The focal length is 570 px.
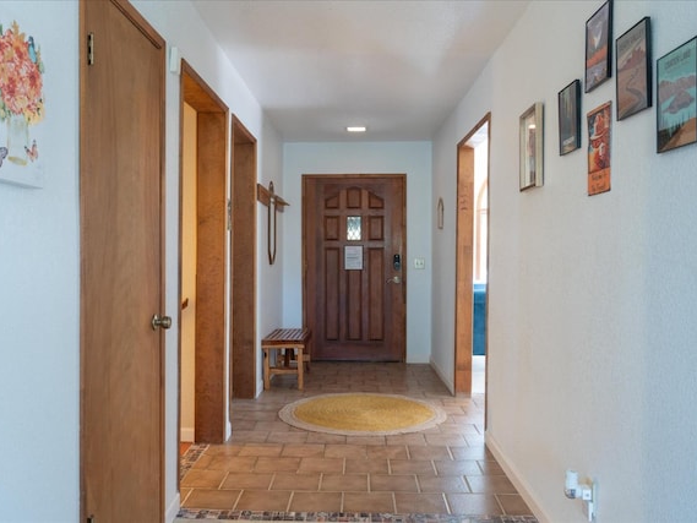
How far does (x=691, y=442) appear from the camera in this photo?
4.44 ft

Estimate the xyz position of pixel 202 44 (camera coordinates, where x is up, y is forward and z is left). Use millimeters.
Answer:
(1113, 2911, 749)

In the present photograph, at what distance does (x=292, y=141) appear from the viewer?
6063 mm

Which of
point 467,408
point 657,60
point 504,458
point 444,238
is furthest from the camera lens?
point 444,238

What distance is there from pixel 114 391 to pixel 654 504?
1.63 m

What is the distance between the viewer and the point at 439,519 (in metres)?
2.47

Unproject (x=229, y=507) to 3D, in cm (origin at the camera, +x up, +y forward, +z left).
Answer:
(-111, 255, 53)

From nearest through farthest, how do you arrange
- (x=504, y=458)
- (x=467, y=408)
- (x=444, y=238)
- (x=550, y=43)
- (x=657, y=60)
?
(x=657, y=60) → (x=550, y=43) → (x=504, y=458) → (x=467, y=408) → (x=444, y=238)

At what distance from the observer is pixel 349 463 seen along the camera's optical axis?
312 cm

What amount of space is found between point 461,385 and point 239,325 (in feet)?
6.03

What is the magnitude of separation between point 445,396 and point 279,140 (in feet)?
9.82

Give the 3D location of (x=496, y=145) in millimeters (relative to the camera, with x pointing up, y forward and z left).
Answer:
(678, 3337, -862)

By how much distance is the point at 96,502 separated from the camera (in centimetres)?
173

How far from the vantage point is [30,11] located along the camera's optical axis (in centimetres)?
135

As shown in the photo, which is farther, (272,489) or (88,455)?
(272,489)

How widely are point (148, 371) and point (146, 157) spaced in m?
0.81

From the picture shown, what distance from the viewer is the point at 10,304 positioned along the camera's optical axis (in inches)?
51.0

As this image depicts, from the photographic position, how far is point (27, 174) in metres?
1.33

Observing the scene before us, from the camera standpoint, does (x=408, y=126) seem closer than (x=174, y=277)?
No

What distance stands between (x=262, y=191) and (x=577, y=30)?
3.00m

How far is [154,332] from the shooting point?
2.23 m

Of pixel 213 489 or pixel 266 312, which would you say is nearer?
pixel 213 489

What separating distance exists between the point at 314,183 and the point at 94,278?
459 cm
